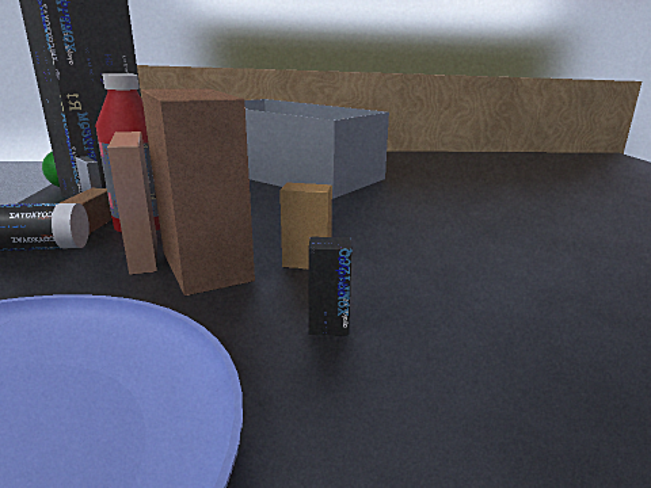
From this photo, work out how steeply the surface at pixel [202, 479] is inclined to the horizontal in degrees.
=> roughly 25°
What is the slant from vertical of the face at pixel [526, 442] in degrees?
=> roughly 90°
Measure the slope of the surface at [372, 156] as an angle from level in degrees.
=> roughly 90°
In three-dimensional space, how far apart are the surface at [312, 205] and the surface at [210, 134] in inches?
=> roughly 4 inches
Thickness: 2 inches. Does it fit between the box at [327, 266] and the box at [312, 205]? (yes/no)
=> yes
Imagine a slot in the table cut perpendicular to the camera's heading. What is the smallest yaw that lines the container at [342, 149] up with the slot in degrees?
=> roughly 37°
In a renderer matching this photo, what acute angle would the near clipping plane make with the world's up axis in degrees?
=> roughly 22°
